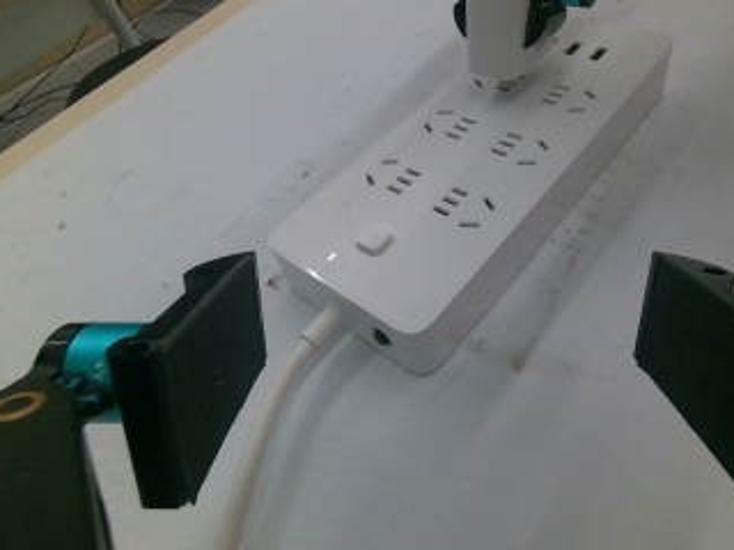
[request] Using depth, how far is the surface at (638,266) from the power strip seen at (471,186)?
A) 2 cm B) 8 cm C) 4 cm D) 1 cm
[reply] B
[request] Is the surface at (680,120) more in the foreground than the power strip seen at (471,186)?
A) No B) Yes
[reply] A
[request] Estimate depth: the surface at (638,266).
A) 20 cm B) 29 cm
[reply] A
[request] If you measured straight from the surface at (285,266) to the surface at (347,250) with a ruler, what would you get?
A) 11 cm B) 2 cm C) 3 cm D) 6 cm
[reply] C
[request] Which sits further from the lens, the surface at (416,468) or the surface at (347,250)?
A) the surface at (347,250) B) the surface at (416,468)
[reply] A
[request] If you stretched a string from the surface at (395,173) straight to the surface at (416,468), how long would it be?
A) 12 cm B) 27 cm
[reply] A
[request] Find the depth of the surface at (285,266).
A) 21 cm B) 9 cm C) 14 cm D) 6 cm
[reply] A
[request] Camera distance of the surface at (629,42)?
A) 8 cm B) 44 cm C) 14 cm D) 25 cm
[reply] D
